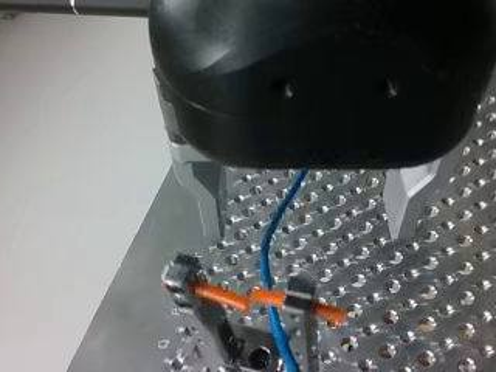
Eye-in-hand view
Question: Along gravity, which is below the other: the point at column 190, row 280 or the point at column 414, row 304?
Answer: The point at column 414, row 304

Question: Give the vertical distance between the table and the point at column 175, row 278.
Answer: 0.168 m

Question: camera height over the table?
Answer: 0.254 m

